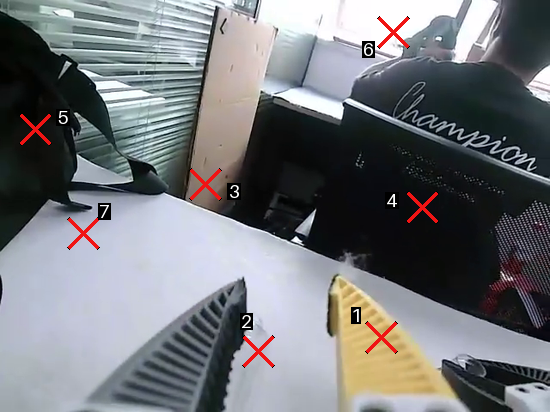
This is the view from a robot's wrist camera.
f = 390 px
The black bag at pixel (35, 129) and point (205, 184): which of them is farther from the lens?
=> point (205, 184)
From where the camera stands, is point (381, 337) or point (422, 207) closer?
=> point (381, 337)
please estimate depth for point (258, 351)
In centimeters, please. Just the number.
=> 34.3
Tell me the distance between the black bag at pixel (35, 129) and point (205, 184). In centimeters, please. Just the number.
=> 77.0
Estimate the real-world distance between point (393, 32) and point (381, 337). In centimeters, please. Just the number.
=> 209.6
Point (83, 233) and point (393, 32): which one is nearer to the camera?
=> point (83, 233)
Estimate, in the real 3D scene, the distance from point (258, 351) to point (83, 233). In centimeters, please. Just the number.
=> 23.2
